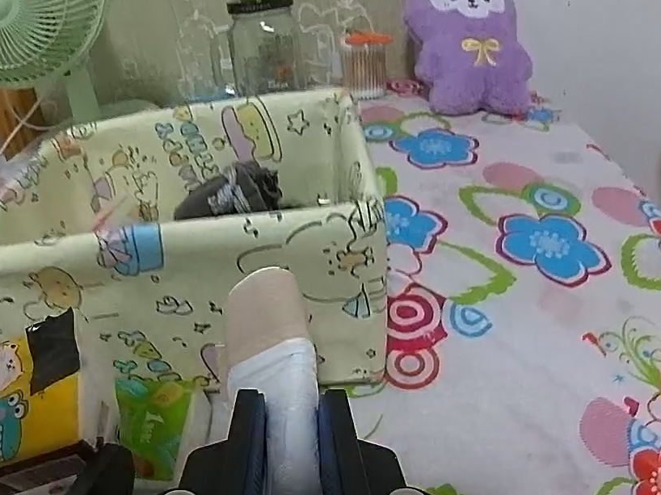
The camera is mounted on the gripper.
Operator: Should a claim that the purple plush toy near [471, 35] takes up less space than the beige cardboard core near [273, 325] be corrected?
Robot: yes
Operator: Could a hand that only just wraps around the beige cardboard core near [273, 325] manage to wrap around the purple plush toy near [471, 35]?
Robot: no
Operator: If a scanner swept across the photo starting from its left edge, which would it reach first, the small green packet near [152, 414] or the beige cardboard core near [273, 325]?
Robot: the small green packet
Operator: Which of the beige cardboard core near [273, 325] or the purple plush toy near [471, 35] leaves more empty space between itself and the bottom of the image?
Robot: the purple plush toy
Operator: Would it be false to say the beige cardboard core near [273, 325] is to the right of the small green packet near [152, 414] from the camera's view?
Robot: no
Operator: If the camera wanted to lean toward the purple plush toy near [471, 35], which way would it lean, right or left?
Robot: right
